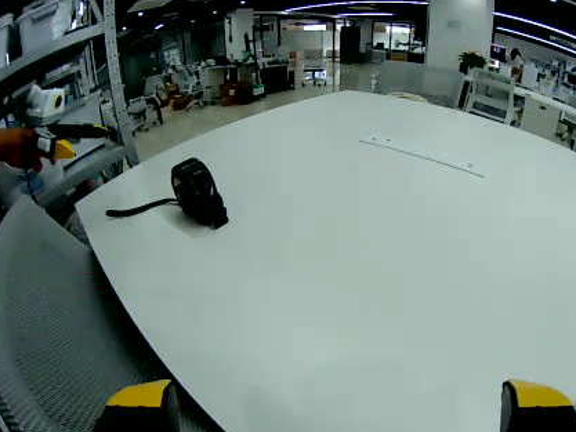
the tape measure at (199, 193) distance from lens:
15.9in
the spot at (459, 32) or the spot at (314, 173) in front:
the spot at (314, 173)
the spot at (531, 330) observed depth:
8.0in
camera range to the spot at (113, 322):
11.6in
